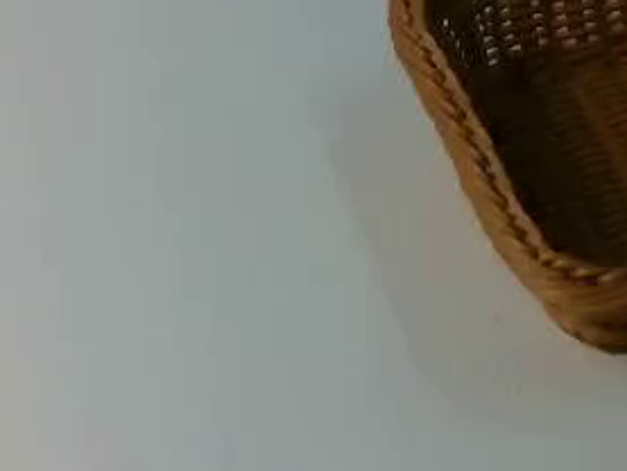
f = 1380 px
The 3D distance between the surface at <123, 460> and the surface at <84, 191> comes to 14 centimeters.
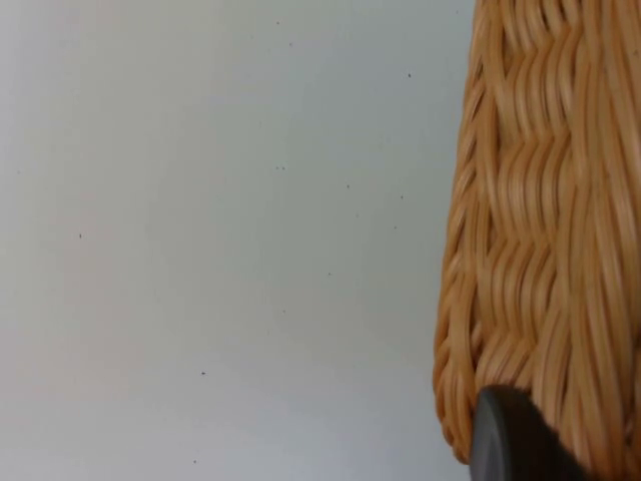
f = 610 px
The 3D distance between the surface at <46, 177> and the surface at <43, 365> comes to 7 centimeters.
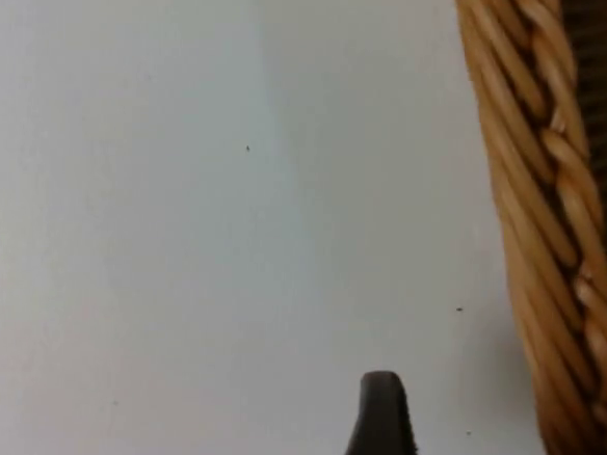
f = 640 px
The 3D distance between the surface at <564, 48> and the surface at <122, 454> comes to 14 centimeters.
